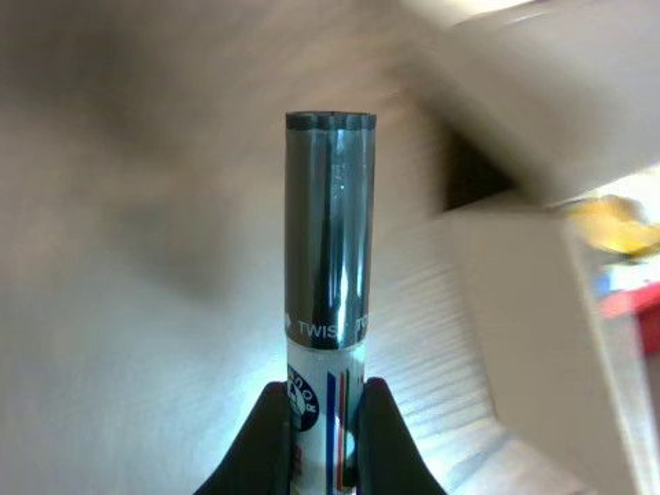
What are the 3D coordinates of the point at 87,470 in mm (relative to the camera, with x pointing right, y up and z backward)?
(-115, -106, -205)

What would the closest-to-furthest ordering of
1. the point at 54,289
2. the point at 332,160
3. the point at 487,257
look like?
the point at 332,160 < the point at 54,289 < the point at 487,257

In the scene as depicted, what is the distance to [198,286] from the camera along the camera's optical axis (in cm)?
21.5

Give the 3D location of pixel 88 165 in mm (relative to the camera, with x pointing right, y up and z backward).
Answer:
(-108, 37, -195)

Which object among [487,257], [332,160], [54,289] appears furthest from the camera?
[487,257]

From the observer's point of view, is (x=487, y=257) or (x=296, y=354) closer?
(x=296, y=354)

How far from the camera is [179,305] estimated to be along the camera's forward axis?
21.2 cm

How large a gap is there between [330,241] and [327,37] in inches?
7.30

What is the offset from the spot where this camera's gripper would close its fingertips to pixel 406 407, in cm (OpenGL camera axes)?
(4.7, -5.7, -16.0)

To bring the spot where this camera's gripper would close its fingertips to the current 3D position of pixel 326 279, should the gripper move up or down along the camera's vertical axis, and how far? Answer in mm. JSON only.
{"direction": "up", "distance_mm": 28}

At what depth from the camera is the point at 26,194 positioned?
18.9cm

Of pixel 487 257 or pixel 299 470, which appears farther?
pixel 487 257

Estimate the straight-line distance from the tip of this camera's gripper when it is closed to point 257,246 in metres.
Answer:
0.14

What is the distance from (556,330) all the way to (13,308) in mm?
236

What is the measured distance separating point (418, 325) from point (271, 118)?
5.40 inches

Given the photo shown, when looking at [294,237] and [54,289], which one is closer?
[294,237]

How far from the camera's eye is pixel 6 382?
192 millimetres

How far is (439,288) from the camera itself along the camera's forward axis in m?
0.26

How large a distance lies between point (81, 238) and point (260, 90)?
0.11m

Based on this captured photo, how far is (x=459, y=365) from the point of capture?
0.867 ft

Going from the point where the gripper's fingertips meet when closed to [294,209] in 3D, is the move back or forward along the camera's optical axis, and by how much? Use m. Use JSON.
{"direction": "back", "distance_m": 0.023}

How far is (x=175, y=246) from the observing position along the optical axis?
210 mm

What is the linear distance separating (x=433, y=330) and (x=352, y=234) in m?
0.20

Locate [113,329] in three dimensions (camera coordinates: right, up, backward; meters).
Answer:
(-0.101, -0.038, -0.204)

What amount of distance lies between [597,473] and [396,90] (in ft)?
0.68

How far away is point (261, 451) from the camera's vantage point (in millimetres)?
65

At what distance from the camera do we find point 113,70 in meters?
0.20
